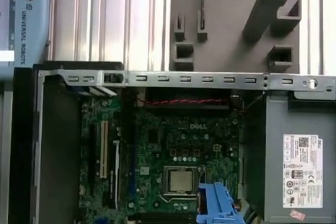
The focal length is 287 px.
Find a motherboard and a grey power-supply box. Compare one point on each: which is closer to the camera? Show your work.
Motherboard: at (168, 169), depth ≈ 43.5 cm
Grey power-supply box: at (300, 169), depth ≈ 30.1 cm
Comparison: 30.1 < 43.5
Closer: grey power-supply box
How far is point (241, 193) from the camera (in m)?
0.45
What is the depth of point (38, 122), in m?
0.29
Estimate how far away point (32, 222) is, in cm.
28.5
